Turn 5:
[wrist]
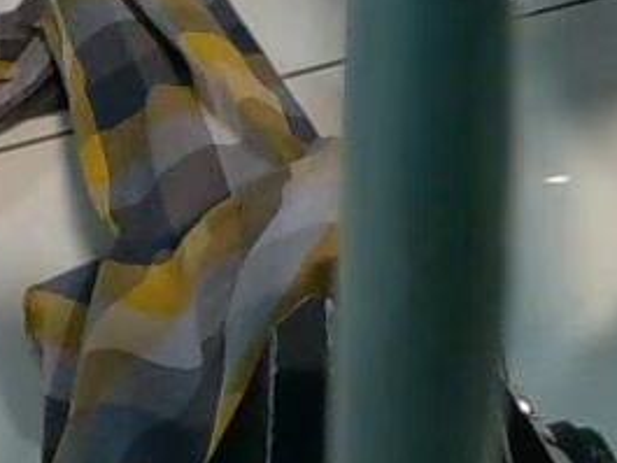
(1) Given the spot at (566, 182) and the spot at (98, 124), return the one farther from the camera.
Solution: spot at (566, 182)
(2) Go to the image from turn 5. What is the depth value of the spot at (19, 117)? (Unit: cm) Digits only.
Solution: 64.8
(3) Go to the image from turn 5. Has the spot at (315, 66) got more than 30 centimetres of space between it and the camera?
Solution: Yes.
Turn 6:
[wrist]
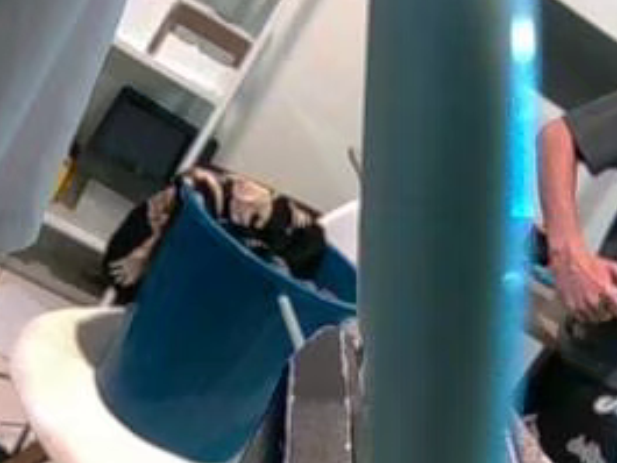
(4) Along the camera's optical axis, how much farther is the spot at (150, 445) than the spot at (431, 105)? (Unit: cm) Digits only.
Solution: 103.3
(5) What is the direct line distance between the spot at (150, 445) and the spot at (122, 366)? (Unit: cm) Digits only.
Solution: 9.8
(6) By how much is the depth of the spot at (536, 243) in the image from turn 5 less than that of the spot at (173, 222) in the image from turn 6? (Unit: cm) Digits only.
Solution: 41.3
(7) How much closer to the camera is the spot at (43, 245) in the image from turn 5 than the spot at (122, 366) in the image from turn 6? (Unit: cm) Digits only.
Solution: 43.9
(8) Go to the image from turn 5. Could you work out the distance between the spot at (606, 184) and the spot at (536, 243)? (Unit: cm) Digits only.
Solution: 6.4
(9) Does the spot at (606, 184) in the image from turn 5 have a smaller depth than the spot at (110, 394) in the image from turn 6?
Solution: Yes.
